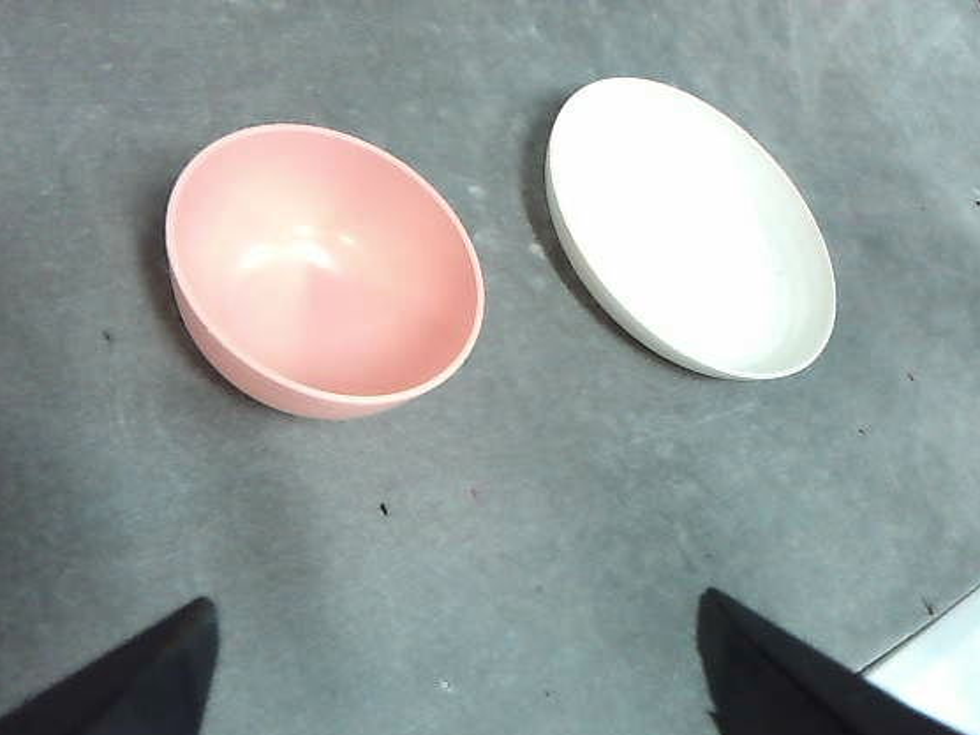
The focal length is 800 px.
Specify the displacement of the fingertips to the bowl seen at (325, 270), resolved along the gripper's left-right, up-down and forward-back axes.
1: right: 2.4 inches, up: 0.5 inches, forward: 9.7 inches 2: left: 2.4 inches, up: 0.5 inches, forward: 9.7 inches
2: left: 2.4 inches, up: 0.5 inches, forward: 9.7 inches
distance from fingertips to the plate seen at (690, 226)?
1: 16.4 inches 2: 9.1 inches 3: 29.3 inches 4: 52.4 inches
1: 16.4 inches
